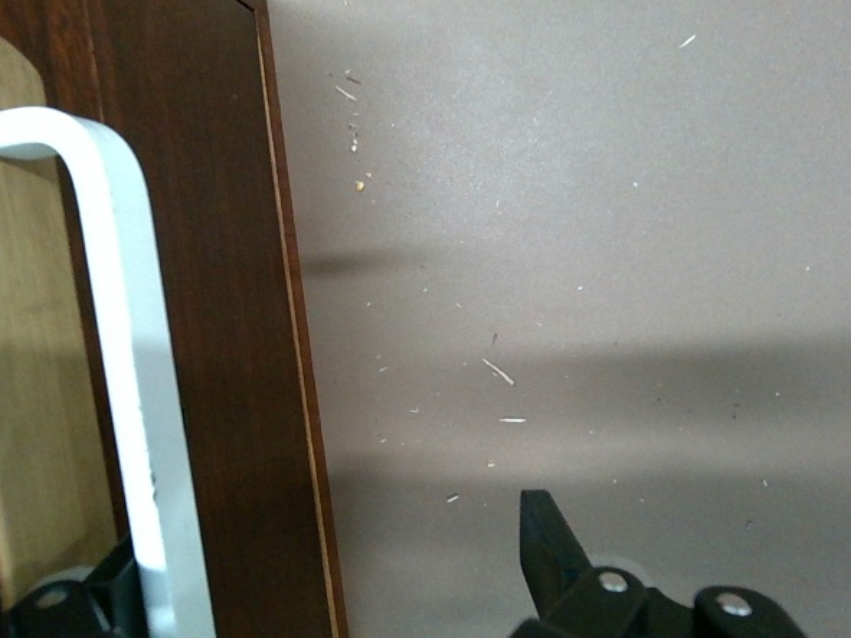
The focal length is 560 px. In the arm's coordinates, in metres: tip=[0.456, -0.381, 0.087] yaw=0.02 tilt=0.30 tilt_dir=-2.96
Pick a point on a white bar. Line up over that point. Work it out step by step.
White bar: at (133, 363)
Going straight down, the gripper lands at: (432, 407)
Offset right in the picture ≈ -0.025 m
Offset up in the picture ≈ 0.058 m
Picture right, in the arm's axes = (cos(yaw), sin(yaw)) = (cos(0.02), sin(0.02)) = (1.000, 0.020)
Picture up, in the arm's axes = (-sin(yaw), cos(yaw)) = (-0.020, 1.000)
Move = offset right × picture right + offset up × picture up = -0.025 × (1.000, 0.020) + 0.058 × (-0.020, 1.000) = (-0.026, 0.058) m
Target = tip + move = (0.456, -0.381) + (-0.026, 0.058) = (0.430, -0.323) m
Distance to move = √((-0.026)² + 0.058²) = 0.064 m
Lined up before moving (within 0.02 m)? 0.064 ≥ 0.02, so no
